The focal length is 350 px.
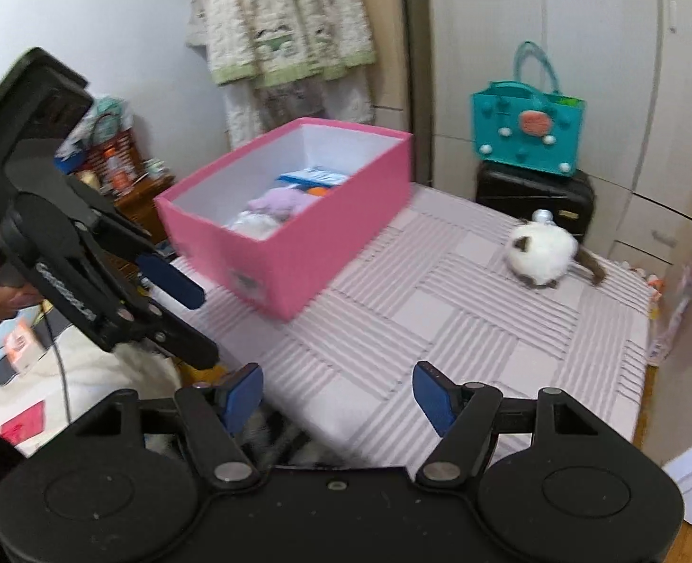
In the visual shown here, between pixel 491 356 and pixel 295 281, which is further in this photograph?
pixel 295 281

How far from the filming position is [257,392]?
0.12 meters

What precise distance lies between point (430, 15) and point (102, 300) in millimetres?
1165

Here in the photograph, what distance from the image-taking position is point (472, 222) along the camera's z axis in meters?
0.48

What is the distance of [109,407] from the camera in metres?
0.07

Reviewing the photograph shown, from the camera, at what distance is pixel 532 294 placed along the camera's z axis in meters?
0.37

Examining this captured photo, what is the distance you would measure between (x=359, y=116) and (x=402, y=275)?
1.09 m

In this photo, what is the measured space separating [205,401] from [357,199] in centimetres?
34.2

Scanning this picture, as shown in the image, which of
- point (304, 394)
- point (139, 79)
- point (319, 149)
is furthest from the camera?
point (139, 79)

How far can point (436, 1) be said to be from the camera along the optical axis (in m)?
0.80

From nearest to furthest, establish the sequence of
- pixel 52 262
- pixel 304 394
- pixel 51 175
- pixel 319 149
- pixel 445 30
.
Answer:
pixel 52 262 < pixel 51 175 < pixel 304 394 < pixel 319 149 < pixel 445 30

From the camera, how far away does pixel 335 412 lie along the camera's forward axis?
29.3cm

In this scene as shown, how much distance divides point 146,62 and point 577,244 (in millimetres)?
1607

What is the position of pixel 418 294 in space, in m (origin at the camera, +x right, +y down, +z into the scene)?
(0.081, 0.014, 0.389)

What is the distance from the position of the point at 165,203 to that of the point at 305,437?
30.2 cm

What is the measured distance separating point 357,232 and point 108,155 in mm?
1042

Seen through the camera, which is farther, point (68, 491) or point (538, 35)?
point (538, 35)

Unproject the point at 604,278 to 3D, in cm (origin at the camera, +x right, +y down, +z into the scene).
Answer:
(31.7, -0.6, 34.8)

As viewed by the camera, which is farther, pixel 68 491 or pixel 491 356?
pixel 491 356

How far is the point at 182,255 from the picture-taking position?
44.0cm

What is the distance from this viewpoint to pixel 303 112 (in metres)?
1.48

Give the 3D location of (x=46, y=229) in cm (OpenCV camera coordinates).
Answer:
(-13.2, -2.4, 11.3)

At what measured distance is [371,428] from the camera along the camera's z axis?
0.28 m
